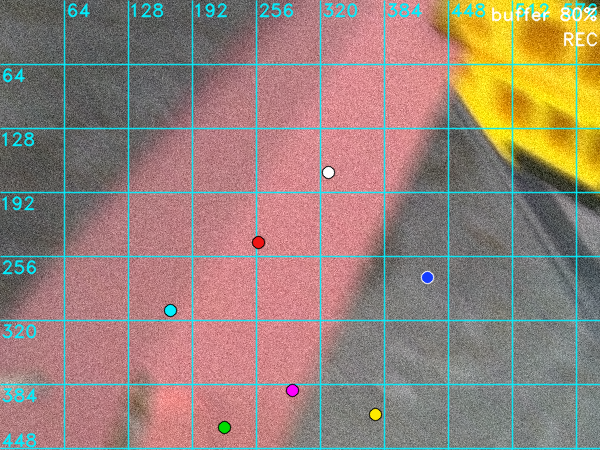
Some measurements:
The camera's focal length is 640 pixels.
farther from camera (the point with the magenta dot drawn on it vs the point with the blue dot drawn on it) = the point with the blue dot drawn on it
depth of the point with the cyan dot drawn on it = 11.5 centimetres
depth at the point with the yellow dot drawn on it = 47.9 centimetres
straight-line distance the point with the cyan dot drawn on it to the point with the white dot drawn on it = 4.0 centimetres
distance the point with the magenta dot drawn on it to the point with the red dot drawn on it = 2.9 centimetres
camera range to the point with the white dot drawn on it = 12.6 centimetres
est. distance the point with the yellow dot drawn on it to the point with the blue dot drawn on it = 13.6 centimetres
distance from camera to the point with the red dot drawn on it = 11.8 centimetres
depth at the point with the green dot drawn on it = 10.0 centimetres
